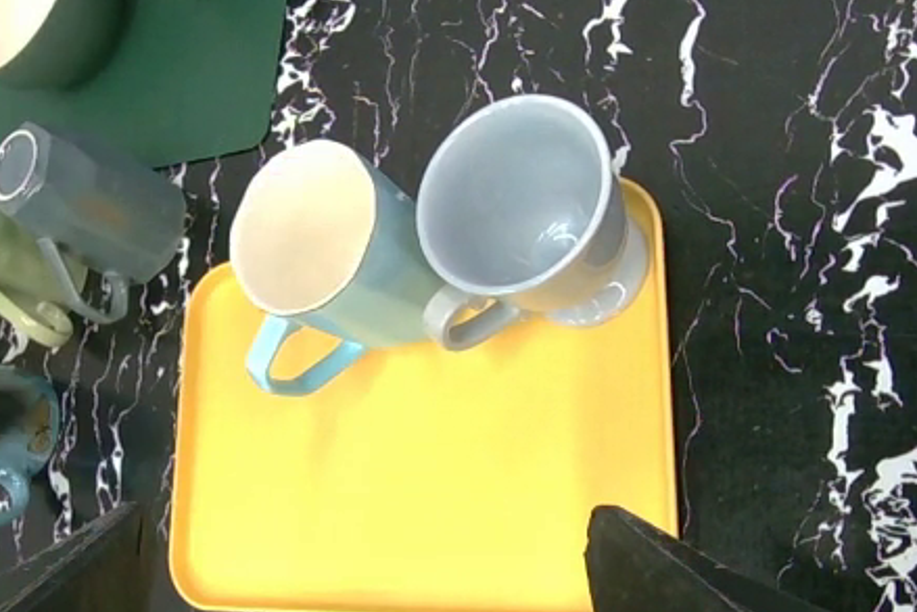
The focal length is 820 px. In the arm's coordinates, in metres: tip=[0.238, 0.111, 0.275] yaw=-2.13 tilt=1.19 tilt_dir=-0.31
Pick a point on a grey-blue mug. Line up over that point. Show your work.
Grey-blue mug: pixel (324, 251)
Spot straight below the gripper: (687, 583)
Error right in the image ≈ -0.116 m
Error up in the image ≈ 0.143 m
Image right, in the arm's axes = (cos(yaw), sin(yaw)) = (cos(-2.13), sin(-2.13)) = (-0.531, -0.848)
Image up, in the arm's axes = (-sin(yaw), cos(yaw)) = (0.848, -0.531)
Move = error right × image right + error up × image up = -0.116 × (-0.531, -0.848) + 0.143 × (0.848, -0.531) = (0.183, 0.022) m
Goal = tip + move = (0.238, 0.111) + (0.183, 0.022) = (0.421, 0.133) m
Distance to move = √(0.183² + 0.022²) = 0.184 m
Lined up already (within 0.02 m)? 0.184 ≥ 0.02, so no
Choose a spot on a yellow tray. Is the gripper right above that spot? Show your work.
Yellow tray: pixel (427, 491)
Spot straight below the gripper: (687, 583)
Error right in the image ≈ -0.129 m
Error up in the image ≈ 0.053 m
Image right, in the arm's axes = (cos(yaw), sin(yaw)) = (cos(-2.13), sin(-2.13)) = (-0.531, -0.848)
Image up, in the arm's axes = (-sin(yaw), cos(yaw)) = (0.848, -0.531)
Move = error right × image right + error up × image up = -0.129 × (-0.531, -0.848) + 0.053 × (0.848, -0.531) = (0.113, 0.081) m
Goal = tip + move = (0.238, 0.111) + (0.113, 0.081) = (0.351, 0.192) m
Distance to move = √(0.113² + 0.081²) = 0.139 m
Lined up (within 0.02 m)? 0.139 ≥ 0.02, so no
